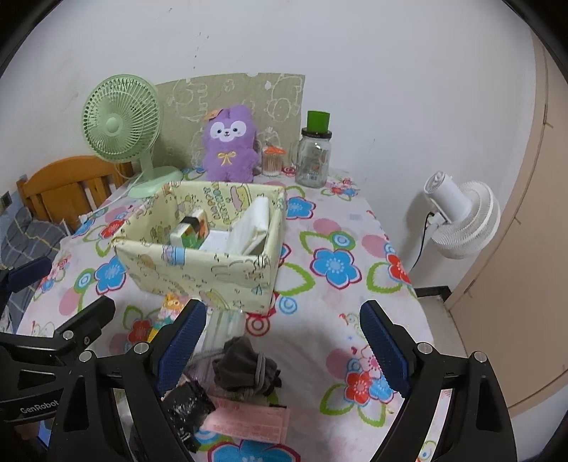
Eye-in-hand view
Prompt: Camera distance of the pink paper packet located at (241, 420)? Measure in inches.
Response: 6.0 in

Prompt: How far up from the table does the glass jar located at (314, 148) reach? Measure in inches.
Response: 4.9 in

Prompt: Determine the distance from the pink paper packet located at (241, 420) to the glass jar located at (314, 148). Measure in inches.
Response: 19.6 in

